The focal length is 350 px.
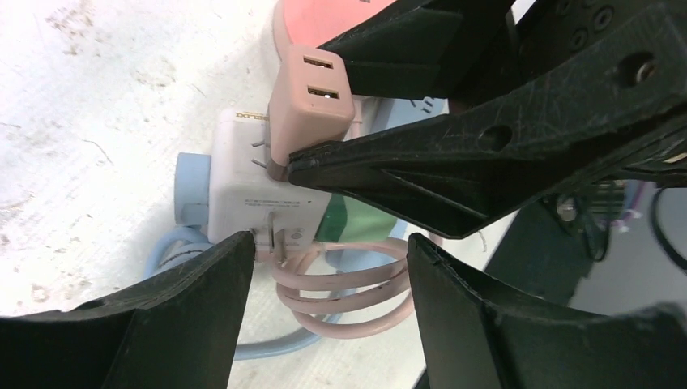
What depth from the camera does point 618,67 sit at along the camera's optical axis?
0.08 meters

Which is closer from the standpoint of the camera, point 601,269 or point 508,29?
point 508,29

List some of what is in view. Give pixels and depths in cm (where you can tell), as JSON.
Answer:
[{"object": "white socket block", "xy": [259, 194], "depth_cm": 16.1}, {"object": "pale blue cable", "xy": [174, 243]}]

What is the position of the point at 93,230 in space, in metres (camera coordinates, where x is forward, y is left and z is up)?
(0.200, 0.143, -0.018)

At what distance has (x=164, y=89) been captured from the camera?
0.22 metres

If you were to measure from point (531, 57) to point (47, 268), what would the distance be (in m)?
0.26

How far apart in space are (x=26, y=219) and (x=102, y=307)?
0.17m

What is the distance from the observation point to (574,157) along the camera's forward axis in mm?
98

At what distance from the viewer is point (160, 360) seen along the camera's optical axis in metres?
0.08

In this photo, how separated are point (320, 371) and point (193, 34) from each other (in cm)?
25.0

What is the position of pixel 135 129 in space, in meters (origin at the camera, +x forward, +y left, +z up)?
(0.210, 0.124, 0.042)

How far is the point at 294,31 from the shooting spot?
8.92 inches

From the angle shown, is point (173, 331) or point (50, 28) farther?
point (50, 28)

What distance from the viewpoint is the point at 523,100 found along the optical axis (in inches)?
3.74

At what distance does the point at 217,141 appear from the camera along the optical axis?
16.3 centimetres

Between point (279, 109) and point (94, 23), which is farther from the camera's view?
point (94, 23)

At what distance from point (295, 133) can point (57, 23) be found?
0.17 m

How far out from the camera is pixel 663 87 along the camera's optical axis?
0.230ft
